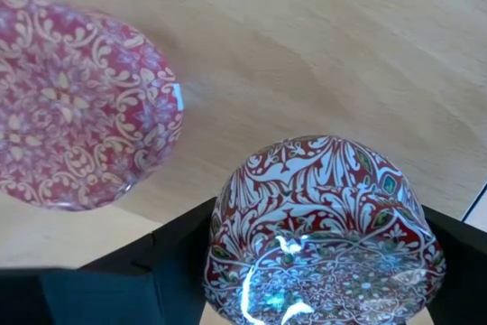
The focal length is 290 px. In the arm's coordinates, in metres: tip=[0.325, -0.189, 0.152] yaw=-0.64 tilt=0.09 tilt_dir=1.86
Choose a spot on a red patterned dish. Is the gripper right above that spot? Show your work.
Red patterned dish: at (326, 255)
Where the gripper would land: (313, 210)
Gap right in the picture ≈ 0.002 m
Gap up in the picture ≈ 0.007 m (measured in the arm's xy plane; from this camera angle, the point appears below the landing spot)
Picture right, in the arm's axes = (cos(yaw), sin(yaw)) = (cos(-0.64), sin(-0.64)) = (0.802, -0.597)
Picture up, in the arm's axes = (-sin(yaw), cos(yaw)) = (0.597, 0.802)
Move = gap right * picture right + gap up * picture up = 0.002 * (0.802, -0.597) + 0.007 * (0.597, 0.802) = (0.006, 0.004) m
New position = tip + move = (0.325, -0.189) + (0.006, 0.004) = (0.331, -0.185) m
Length of the move = sqrt(0.006^2 + 0.004^2) = 0.007 m
Lined up (within 0.02 m)? 0.007 < 0.02, so yes
